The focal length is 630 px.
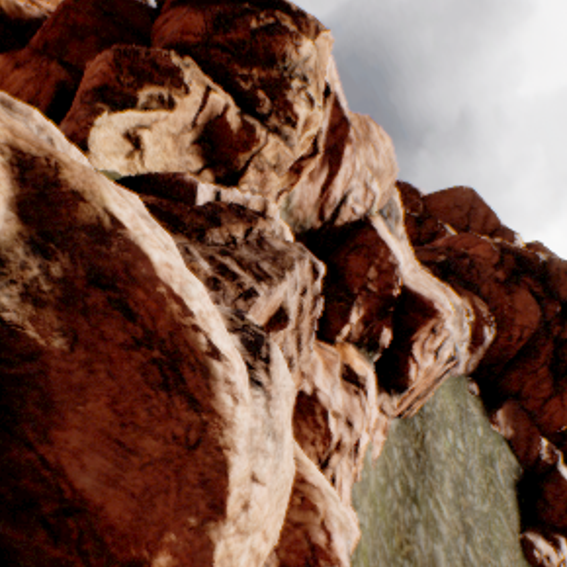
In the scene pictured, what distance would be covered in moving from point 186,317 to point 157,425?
95 centimetres

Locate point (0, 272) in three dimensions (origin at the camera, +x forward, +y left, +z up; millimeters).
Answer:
(4577, 2168, 86)

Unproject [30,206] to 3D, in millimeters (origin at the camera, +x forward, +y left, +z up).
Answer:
(4834, 2011, 606)

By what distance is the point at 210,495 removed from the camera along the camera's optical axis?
4.98 meters

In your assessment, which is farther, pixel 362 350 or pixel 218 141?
pixel 362 350

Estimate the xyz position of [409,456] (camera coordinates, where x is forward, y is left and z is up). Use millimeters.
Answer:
(33485, -6479, -9243)

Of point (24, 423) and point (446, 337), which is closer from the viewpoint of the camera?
point (24, 423)

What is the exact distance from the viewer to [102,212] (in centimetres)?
511

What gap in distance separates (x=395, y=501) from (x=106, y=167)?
23097mm

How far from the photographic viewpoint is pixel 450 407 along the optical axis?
41783 millimetres

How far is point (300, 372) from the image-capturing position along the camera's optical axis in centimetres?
1348

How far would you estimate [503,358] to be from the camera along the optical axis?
4890 cm

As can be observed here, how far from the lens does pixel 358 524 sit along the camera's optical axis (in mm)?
24806

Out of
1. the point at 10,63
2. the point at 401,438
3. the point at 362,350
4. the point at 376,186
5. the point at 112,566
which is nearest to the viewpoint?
the point at 112,566

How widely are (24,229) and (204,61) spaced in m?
13.0

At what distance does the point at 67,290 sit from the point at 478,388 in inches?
1809

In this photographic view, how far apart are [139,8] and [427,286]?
1725 centimetres

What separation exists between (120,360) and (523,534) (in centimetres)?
4746

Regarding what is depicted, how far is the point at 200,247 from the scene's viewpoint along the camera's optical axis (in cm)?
1122

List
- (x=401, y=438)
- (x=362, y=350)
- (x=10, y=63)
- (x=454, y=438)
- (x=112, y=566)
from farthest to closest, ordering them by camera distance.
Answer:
(x=454, y=438) > (x=401, y=438) > (x=362, y=350) > (x=10, y=63) > (x=112, y=566)

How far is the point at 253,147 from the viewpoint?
17238 mm

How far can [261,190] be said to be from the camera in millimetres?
18649
